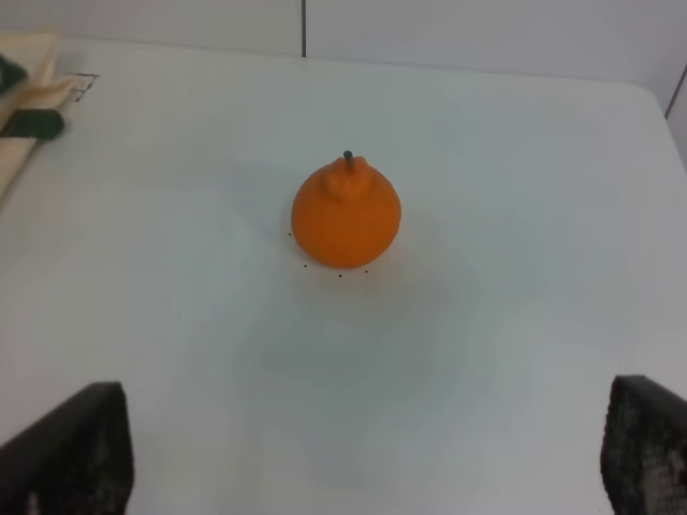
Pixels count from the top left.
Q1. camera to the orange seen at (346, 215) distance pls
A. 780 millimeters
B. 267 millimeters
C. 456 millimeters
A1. C.

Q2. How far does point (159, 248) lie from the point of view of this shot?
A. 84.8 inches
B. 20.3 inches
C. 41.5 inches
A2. B.

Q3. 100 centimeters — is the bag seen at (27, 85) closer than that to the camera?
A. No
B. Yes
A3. B.

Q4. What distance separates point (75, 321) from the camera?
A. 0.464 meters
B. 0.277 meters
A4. A.

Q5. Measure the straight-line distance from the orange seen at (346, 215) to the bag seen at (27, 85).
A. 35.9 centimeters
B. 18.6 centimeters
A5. A.

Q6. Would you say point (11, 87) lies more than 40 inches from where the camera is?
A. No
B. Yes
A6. A.

